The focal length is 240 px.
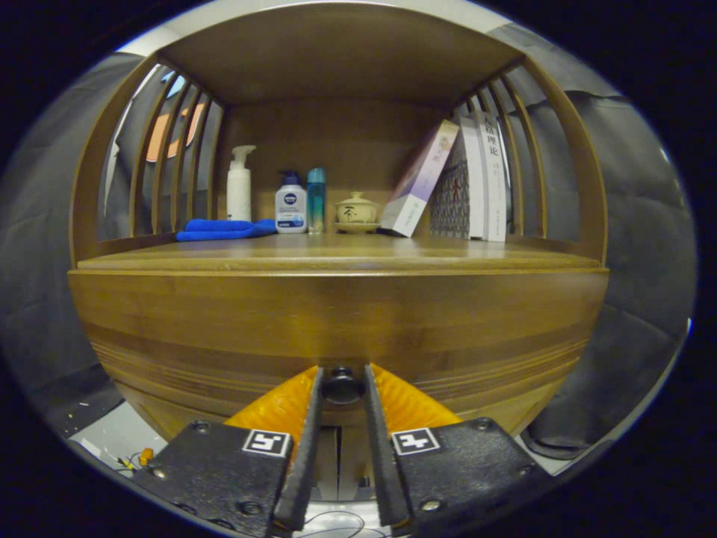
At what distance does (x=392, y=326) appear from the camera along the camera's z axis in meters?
0.145

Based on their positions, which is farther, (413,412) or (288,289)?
(288,289)

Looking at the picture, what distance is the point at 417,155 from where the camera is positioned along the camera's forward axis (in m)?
0.391

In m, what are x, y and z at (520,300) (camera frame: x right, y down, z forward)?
(0.121, 0.025, 0.151)

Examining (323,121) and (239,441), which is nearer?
(239,441)

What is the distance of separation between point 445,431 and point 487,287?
111 millimetres

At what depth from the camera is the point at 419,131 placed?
0.461 metres

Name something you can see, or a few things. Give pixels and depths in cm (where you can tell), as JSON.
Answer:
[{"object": "white pump bottle", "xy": [239, 184], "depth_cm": 37.8}, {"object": "small dark knob", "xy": [343, 385], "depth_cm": 12.4}, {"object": "folded blue cloth", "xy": [224, 229], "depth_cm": 32.6}, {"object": "worktop", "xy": [334, 254]}, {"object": "slim teal bottle", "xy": [317, 197], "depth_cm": 44.5}, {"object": "box", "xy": [418, 179], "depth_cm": 33.0}]

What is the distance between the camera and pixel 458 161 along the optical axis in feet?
1.146

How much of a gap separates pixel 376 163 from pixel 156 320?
1.611 ft

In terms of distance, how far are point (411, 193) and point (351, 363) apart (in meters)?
0.282

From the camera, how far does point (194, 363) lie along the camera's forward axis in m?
0.137

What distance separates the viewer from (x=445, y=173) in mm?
404

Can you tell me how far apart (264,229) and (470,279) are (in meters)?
0.331

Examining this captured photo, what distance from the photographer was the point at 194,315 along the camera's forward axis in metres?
0.132

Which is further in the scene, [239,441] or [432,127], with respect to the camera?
[432,127]

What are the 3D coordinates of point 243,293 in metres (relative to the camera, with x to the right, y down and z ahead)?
(-0.068, 0.016, 0.133)

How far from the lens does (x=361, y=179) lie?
18.80 inches
